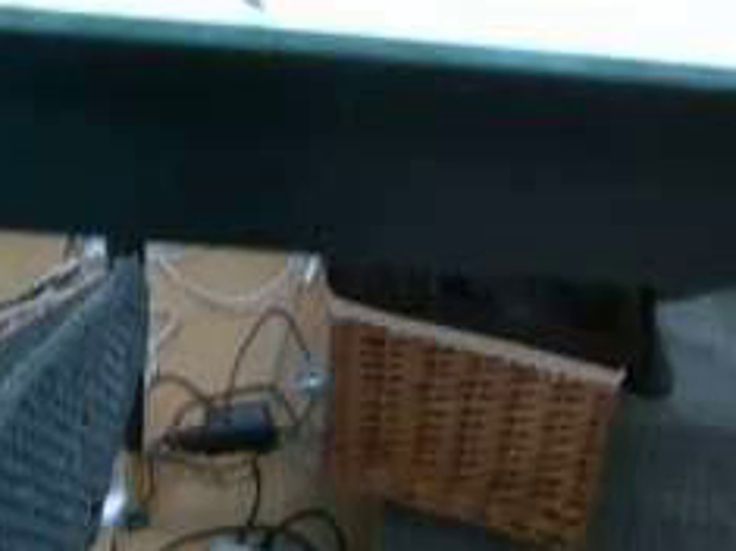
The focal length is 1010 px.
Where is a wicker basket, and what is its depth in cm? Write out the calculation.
Pixel: (474, 430)
Edge pixels: (332, 394), (599, 462)
Span in pixels = sqrt((599 - 332)**2 + (462 - 394)**2) = 276 px
True span ~ 28.3 cm
Distance = focal length * true span / span in pixels = 1010 * 28.3 / 276 = 103.6 cm
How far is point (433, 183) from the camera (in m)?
0.223
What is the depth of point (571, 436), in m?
1.045
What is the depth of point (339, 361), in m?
1.034
